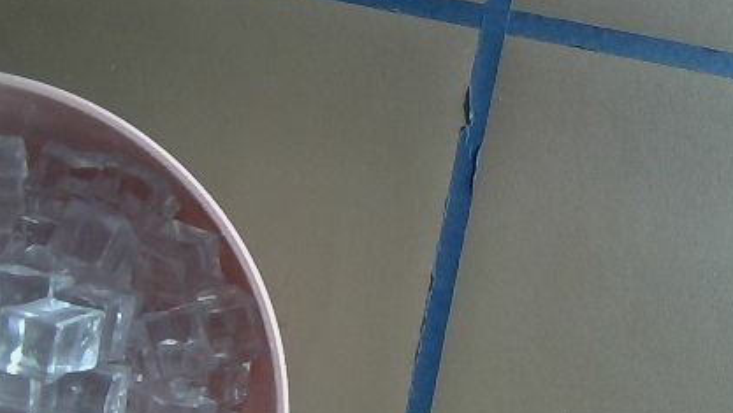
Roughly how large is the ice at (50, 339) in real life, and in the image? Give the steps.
True span ~ 3.2 cm
Edges: (1, 332), (96, 347)
Span in pixels = sqrt((96 - 1)**2 + (347 - 332)**2) = 96 px
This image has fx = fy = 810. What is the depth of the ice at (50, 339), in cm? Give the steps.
Depth = focal length * true span / span in pixels = 810 * 3.2 / 96 = 27.0 cm
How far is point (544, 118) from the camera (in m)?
0.33
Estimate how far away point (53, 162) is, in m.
0.28
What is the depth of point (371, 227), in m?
0.34
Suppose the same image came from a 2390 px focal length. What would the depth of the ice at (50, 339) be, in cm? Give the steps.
Depth = focal length * true span / span in pixels = 2390 * 3.2 / 96 = 79.7 cm
